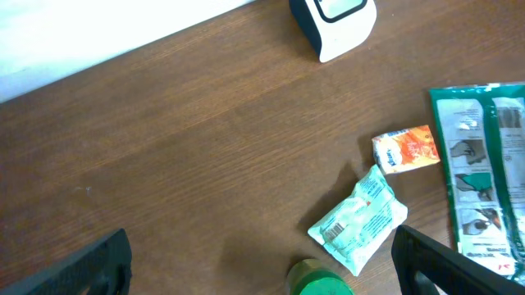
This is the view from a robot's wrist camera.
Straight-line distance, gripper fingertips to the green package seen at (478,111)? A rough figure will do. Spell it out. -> Seventeen inches.
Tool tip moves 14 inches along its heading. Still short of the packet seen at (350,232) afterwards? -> No.
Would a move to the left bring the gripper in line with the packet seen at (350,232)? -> No.
